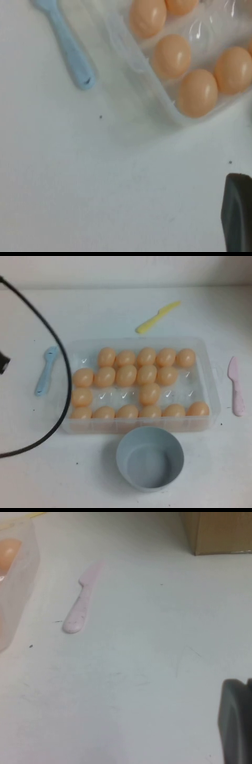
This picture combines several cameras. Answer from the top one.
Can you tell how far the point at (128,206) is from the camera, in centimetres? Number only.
38.3
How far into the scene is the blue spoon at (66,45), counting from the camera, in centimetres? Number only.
41.2
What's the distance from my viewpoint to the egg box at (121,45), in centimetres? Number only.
40.4
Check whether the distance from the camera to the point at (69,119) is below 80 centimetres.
yes
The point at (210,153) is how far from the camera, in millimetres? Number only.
383
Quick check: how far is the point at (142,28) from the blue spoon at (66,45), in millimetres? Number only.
106
